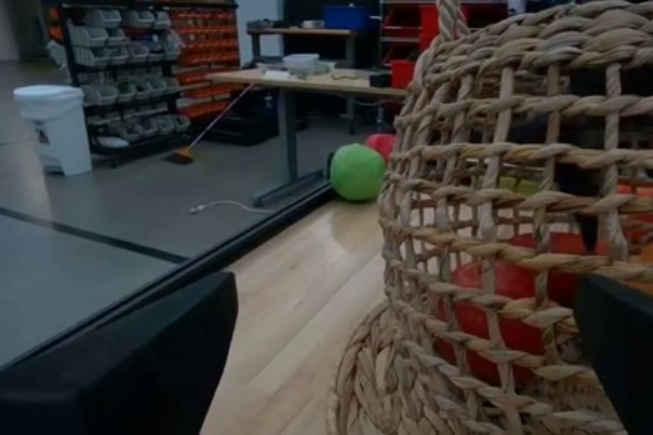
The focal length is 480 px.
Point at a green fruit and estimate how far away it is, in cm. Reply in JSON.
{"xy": [357, 166], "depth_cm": 61.8}
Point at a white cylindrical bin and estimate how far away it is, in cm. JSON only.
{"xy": [51, 102], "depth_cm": 286.5}
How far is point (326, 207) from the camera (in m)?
0.623
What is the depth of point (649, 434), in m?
0.084
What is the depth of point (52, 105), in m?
2.871
